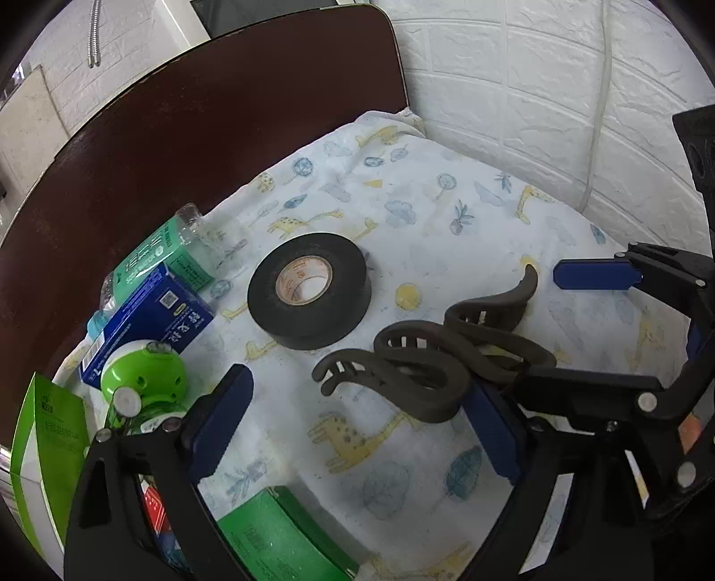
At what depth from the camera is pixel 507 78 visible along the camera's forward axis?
18.6 cm

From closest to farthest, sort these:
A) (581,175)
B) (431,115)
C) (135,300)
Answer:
(135,300) < (581,175) < (431,115)

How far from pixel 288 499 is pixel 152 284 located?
5.51 inches

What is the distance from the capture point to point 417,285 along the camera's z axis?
0.160 m

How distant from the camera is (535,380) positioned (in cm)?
7.2

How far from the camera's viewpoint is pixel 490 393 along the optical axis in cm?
8.5

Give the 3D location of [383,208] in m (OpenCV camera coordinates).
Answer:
(0.019, -0.066, 0.205)

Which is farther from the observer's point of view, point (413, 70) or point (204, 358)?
point (413, 70)

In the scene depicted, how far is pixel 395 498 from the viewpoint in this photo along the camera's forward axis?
0.098m

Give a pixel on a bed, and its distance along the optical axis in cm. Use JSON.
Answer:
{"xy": [447, 233], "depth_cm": 17.9}

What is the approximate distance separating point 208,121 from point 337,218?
143 millimetres

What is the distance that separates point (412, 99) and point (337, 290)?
0.312m

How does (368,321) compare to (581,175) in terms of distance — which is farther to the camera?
(581,175)

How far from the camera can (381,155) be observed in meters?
0.251

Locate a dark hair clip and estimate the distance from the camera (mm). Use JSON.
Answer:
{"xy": [429, 358], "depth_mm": 104}

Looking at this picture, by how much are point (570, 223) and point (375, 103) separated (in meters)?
0.239

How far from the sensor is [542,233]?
0.530ft

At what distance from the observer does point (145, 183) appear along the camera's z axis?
0.534 ft

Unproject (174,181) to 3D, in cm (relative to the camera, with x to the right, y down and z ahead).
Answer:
(-15.7, -9.5, 18.1)
